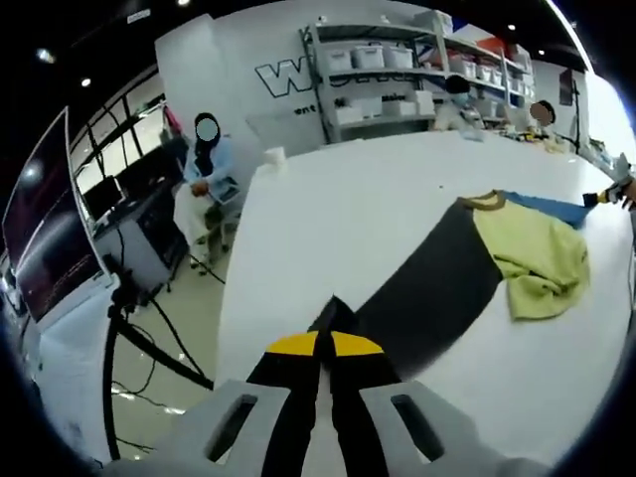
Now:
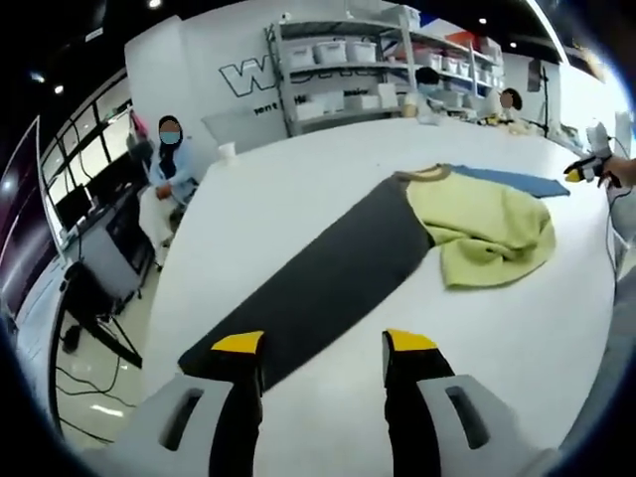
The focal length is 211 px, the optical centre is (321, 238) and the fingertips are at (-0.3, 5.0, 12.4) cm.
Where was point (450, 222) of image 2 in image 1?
[513, 256]
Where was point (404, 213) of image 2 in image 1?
[476, 244]
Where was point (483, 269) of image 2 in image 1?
[539, 303]
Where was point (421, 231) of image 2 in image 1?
[492, 264]
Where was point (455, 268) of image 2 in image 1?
[519, 302]
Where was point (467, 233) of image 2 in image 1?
[527, 268]
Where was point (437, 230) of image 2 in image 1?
[504, 264]
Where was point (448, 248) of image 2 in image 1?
[514, 284]
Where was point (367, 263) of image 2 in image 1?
[450, 296]
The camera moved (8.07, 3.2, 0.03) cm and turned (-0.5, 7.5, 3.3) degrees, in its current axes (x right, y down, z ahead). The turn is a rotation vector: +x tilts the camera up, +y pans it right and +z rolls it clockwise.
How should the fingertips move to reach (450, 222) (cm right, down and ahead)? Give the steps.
In image 1: (513, 256)
Lens distortion: too large to triangulate
Estimated depth: about 24.9 cm
Right of the camera: about 17.6 cm
Down from the camera: about -2.2 cm
Offset = (right, down, depth) - fingertips = (17.6, -2.2, 24.9) - (-0.3, 5.0, 12.4) = (17.9, -7.2, 12.5) cm
Between the fingers? no
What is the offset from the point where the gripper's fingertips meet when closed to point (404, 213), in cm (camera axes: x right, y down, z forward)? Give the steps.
In image 1: (476, 244)
Lens distortion: too large to triangulate
Estimated depth: about 29.0 cm
Right of the camera: about 12.1 cm
Down from the camera: about -3.6 cm
Offset = (right, down, depth) - fingertips = (12.1, -3.6, 29.0) - (-0.3, 5.0, 12.4) = (12.4, -8.6, 16.6) cm
Between the fingers? no
